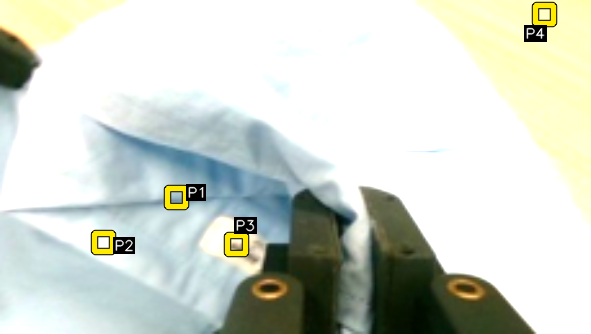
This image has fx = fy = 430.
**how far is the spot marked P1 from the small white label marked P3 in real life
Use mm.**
30 millimeters.

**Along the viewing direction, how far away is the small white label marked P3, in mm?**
149 millimeters.

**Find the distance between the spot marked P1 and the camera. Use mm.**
159 millimeters.

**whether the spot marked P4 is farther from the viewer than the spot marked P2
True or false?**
True.

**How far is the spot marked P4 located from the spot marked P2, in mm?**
259 millimeters.

